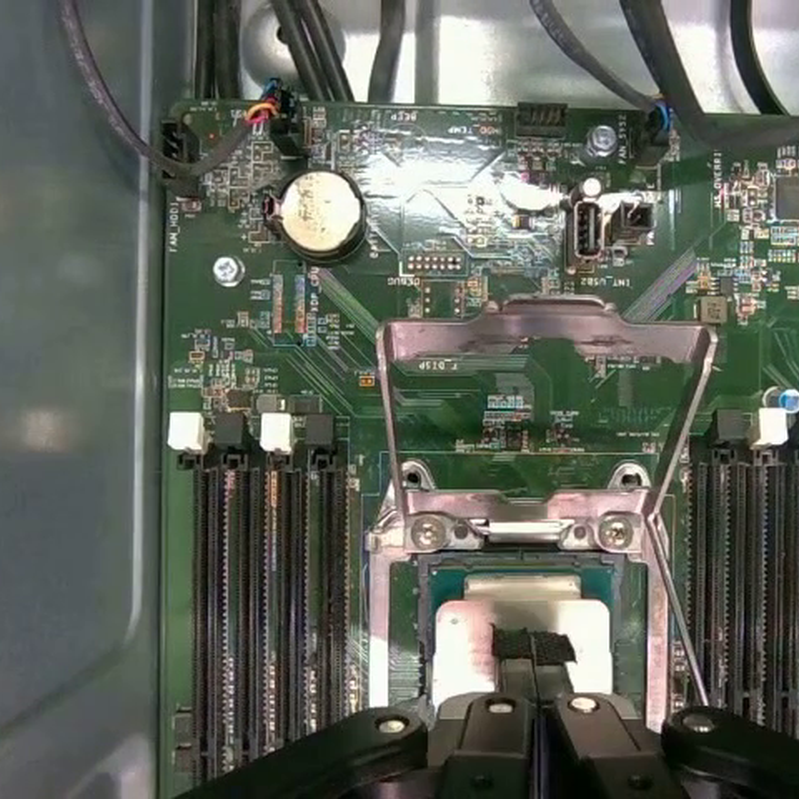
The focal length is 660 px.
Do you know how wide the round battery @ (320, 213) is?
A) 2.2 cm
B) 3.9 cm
A

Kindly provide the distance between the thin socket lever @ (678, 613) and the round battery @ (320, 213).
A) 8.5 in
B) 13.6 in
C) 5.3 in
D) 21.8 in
C

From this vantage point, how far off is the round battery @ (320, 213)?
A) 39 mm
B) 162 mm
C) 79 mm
B

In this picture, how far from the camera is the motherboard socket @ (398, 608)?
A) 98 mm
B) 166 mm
B

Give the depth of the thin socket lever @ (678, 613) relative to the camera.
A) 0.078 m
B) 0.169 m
B

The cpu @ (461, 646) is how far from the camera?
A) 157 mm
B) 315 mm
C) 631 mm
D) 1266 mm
A

